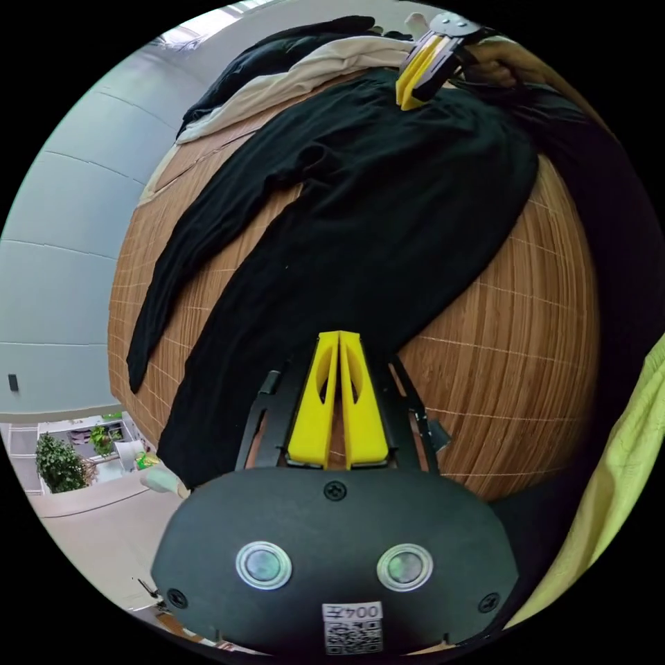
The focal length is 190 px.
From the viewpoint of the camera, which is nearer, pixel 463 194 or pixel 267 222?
pixel 463 194

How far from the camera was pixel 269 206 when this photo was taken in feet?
0.83

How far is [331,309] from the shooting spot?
21.8cm

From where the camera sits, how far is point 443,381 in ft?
0.61

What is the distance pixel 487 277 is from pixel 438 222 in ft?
0.27

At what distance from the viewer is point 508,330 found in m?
0.16

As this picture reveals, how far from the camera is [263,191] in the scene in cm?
24.7

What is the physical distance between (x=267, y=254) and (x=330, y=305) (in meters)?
0.12

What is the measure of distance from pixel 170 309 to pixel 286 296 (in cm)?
31.7

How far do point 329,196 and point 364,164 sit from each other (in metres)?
0.07

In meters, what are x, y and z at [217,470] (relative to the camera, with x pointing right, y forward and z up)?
(-0.226, 0.281, -0.253)

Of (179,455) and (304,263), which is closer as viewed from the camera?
(304,263)

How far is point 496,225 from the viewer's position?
6.21 inches

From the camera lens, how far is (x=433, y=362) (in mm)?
189

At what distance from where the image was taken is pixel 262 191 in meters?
0.25

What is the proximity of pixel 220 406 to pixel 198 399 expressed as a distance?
0.06 m

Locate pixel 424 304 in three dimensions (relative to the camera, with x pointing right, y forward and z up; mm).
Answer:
(91, 188, 34)

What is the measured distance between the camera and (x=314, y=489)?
4.5cm

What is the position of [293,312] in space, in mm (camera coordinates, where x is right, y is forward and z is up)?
(-52, 232, 30)

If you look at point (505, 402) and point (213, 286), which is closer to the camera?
point (505, 402)

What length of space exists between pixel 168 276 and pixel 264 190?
305 mm
